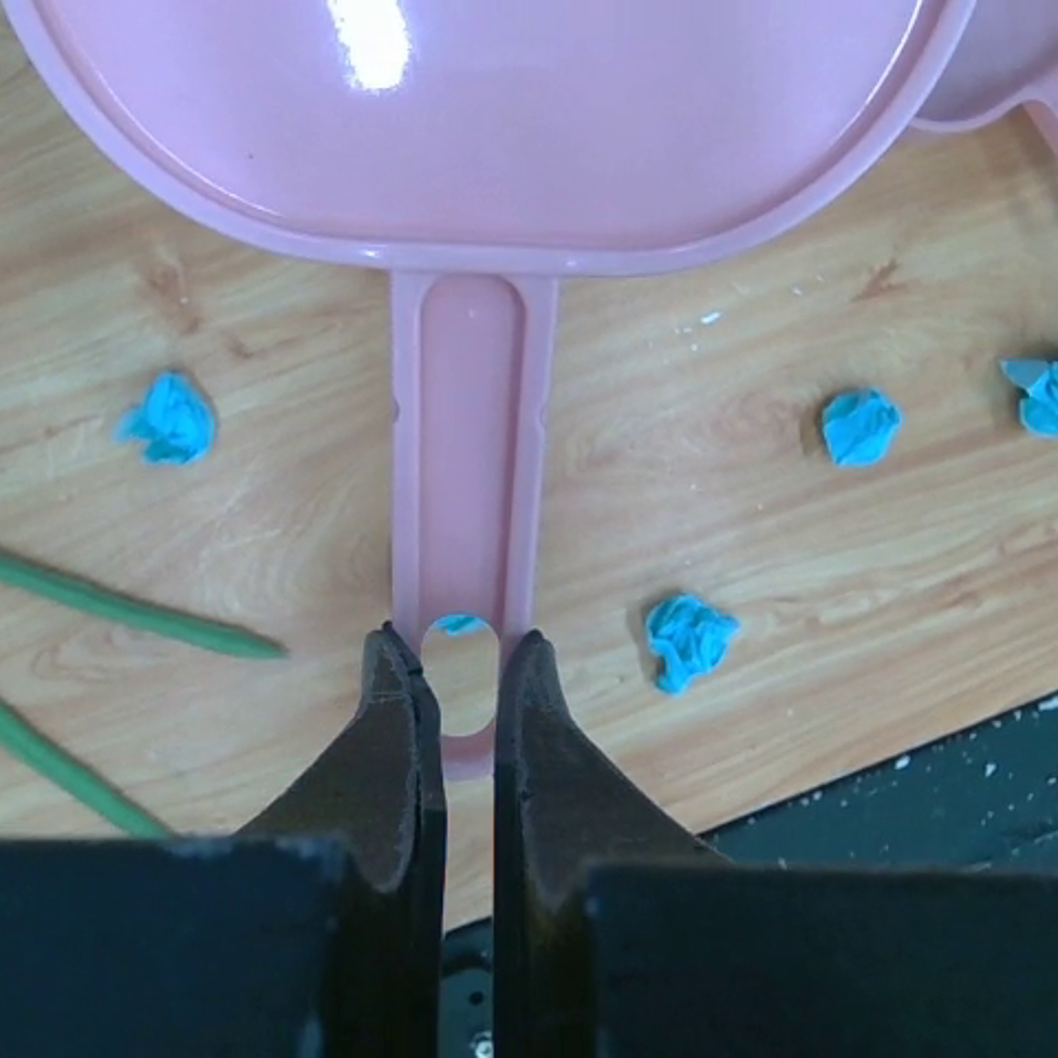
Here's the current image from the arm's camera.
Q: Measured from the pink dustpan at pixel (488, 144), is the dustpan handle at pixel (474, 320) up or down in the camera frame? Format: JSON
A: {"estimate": "down"}
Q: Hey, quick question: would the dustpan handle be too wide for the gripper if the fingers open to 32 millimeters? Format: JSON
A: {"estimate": false}
